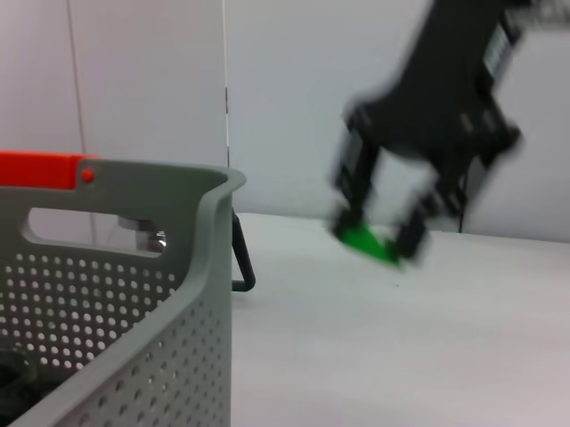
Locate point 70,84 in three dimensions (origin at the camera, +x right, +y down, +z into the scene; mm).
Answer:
(-214, -136, 564)

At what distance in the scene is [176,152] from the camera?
36.94 inches

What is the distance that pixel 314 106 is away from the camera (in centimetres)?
85.8

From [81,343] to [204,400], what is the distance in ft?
0.50

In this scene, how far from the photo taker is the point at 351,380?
446mm

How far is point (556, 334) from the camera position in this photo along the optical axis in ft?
1.71

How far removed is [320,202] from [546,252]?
34.0cm

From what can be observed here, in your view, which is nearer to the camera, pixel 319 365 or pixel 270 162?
pixel 319 365

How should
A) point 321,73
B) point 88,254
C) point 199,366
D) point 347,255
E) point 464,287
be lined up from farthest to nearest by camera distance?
point 321,73 → point 347,255 → point 464,287 → point 88,254 → point 199,366

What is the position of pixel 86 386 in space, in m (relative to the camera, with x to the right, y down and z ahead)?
(-0.060, 0.053, 0.171)

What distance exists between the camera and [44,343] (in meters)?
0.40

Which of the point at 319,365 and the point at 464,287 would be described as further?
the point at 464,287

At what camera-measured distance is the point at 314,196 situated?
2.941 feet

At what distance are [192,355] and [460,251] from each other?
1.838ft

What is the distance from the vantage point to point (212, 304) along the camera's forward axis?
0.915ft

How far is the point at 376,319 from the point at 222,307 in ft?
0.95

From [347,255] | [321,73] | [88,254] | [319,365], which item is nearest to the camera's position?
[88,254]

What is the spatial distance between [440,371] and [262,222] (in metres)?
0.46

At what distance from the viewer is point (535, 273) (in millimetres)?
665

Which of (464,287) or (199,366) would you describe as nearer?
(199,366)

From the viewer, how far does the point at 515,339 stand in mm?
510

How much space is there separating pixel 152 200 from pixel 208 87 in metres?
0.60

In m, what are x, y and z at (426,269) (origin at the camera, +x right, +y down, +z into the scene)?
(0.184, 0.065, 0.679)
